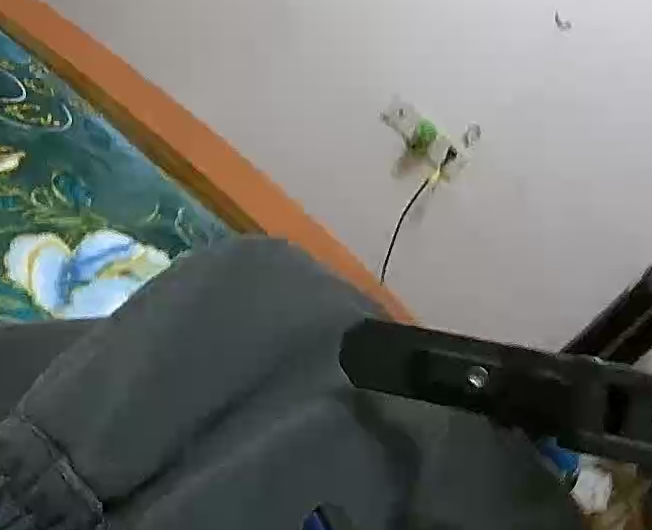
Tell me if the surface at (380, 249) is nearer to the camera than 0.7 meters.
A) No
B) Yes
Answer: A)
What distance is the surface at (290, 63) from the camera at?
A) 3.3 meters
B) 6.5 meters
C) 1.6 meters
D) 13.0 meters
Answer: C)
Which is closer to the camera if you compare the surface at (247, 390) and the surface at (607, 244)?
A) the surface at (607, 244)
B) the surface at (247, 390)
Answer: B)
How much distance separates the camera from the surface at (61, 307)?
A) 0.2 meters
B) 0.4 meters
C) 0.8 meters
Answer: B)
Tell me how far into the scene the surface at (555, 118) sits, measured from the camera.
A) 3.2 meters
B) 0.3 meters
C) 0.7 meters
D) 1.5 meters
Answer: D)
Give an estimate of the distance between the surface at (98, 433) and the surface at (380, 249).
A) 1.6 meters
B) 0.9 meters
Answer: A)
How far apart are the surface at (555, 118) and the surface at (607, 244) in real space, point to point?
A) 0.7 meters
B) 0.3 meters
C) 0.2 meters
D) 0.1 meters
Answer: B)
